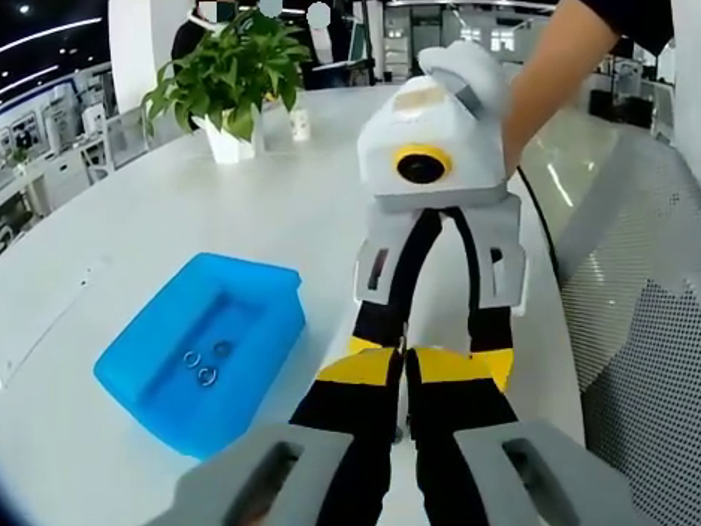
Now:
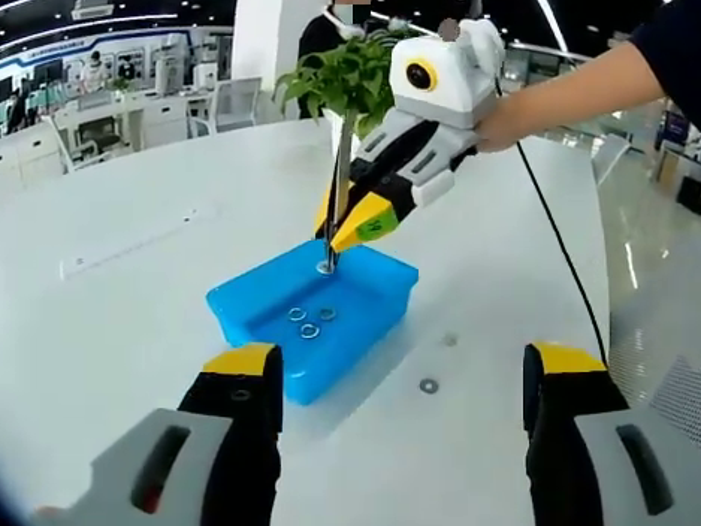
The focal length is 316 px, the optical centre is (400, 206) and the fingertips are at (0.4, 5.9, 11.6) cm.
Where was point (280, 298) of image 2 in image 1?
[173, 346]
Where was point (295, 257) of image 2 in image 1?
[173, 294]
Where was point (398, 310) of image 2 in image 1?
[295, 317]
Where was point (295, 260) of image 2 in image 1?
[174, 298]
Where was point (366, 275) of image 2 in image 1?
[251, 290]
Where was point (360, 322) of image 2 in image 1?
[257, 344]
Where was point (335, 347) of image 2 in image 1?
[234, 383]
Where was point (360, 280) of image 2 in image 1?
[247, 297]
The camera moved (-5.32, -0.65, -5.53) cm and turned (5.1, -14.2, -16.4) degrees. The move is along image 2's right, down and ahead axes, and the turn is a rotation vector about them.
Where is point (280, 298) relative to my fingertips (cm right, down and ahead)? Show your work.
Same point in image 1: (173, 346)
Lens distortion: too large to triangulate
Depth by eye ≈ 29.7 cm
Right of the camera ≈ -12.3 cm
Down from the camera ≈ 9.4 cm
Offset = (right, down, depth) − fingertips = (-12.3, 9.4, 29.7) − (0.4, 5.9, 11.6) = (-12.7, 3.5, 18.1) cm
Would the fingertips close on that exact spot? no
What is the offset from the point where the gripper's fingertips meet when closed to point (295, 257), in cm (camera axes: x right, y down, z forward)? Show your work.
Same point in image 1: (173, 294)
Lens distortion: too large to triangulate
Depth by eye ≈ 30.8 cm
Right of the camera ≈ -10.8 cm
Down from the camera ≈ 5.3 cm
Offset = (right, down, depth) − fingertips = (-10.8, 5.3, 30.8) − (0.4, 5.9, 11.6) = (-11.2, -0.6, 19.2) cm
Would the fingertips close on that exact spot? no
